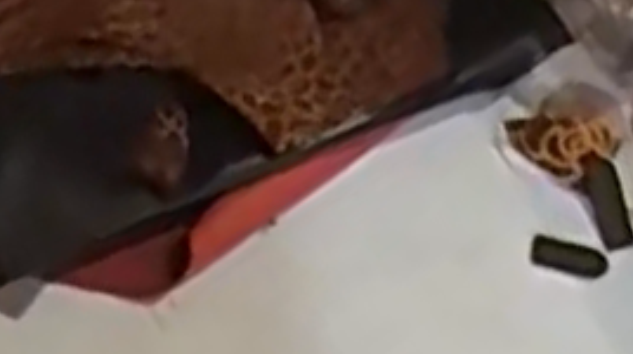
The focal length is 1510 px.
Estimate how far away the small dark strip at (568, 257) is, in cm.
55.2
